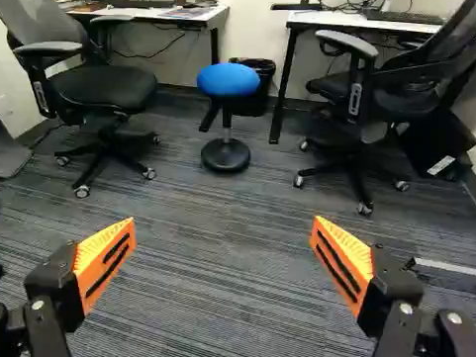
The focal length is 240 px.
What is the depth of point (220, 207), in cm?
128.8
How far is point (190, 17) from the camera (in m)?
1.392
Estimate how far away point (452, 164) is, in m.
1.412
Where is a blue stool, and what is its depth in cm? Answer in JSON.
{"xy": [225, 81], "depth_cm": 111.0}
